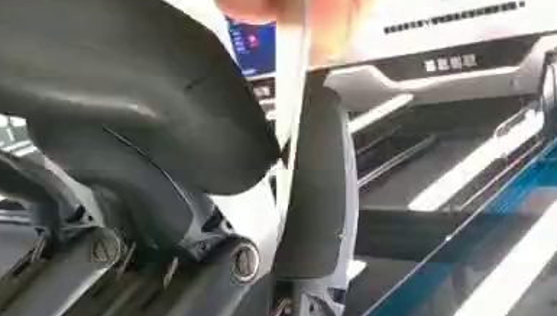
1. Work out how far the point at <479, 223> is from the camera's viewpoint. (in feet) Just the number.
11.3
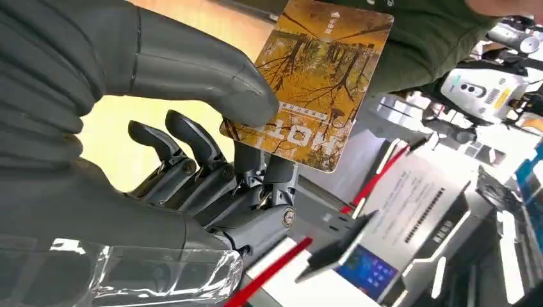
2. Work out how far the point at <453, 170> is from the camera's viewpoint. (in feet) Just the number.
17.3
